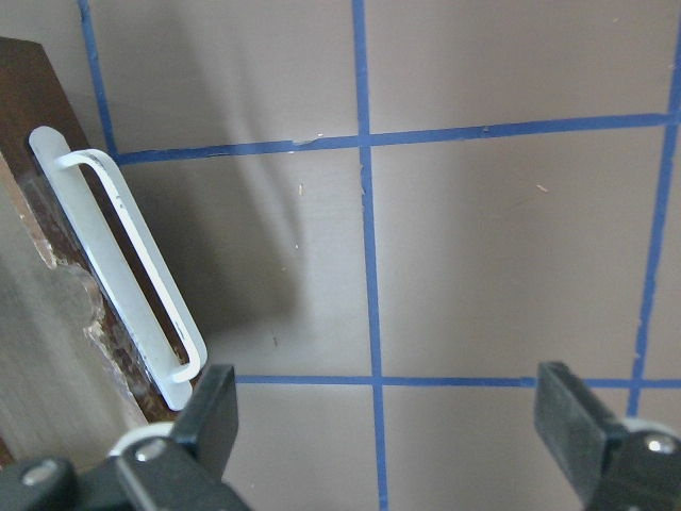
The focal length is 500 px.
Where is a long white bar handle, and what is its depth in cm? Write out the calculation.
Position in the image: (60, 164)
Edge pixels: (71, 150), (189, 379)
Span in the image = √((189 - 71)² + (379 - 150)²) = 258 px
Actual span ≈ 16.3 cm
Depth = focal length · actual span / span in the image = 500 · 16.3 / 258 = 31.6 cm
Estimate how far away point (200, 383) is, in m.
0.135
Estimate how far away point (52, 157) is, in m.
0.301
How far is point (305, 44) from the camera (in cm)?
40.4
